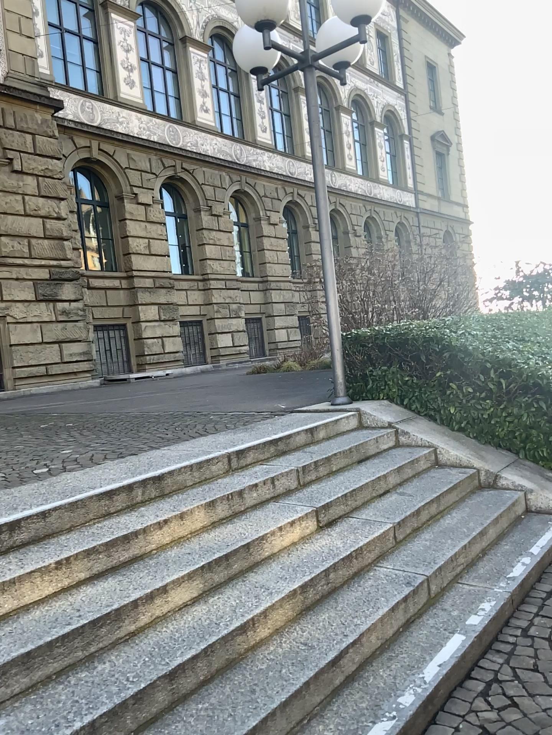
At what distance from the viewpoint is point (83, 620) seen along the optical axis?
2.37 m

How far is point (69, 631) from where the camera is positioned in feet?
7.59

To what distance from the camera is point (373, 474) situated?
4309mm

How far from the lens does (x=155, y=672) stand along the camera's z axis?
7.29 ft

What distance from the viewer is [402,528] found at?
146 inches

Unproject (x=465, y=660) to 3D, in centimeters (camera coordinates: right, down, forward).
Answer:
(85, 134, 271)

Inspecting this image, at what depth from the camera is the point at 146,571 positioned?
109 inches

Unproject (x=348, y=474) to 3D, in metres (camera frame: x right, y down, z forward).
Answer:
(0.51, 0.80, 4.27)

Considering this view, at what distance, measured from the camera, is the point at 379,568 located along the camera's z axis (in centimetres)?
329

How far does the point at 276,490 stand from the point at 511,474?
2031 millimetres

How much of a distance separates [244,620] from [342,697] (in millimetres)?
489

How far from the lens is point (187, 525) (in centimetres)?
323

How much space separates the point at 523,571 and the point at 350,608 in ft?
3.90

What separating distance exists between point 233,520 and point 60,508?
36.6 inches

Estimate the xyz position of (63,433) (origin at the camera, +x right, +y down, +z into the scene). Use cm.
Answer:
(-173, 61, 499)

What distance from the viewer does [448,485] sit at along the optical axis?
4363 mm

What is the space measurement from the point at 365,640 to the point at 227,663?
62 cm
